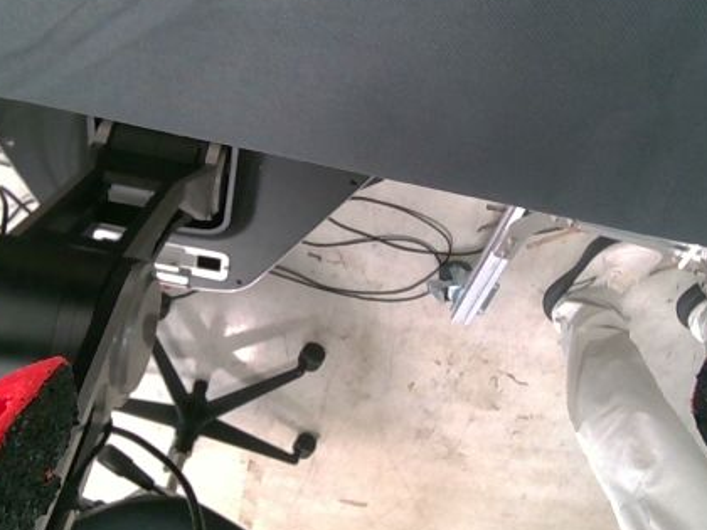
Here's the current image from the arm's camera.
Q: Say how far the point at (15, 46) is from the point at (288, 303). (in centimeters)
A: 139.5cm
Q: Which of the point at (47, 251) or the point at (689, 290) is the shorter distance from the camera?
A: The point at (47, 251)
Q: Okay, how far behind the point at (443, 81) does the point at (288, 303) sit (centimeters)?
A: 138.1cm
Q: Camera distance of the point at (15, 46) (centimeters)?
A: 20.0cm
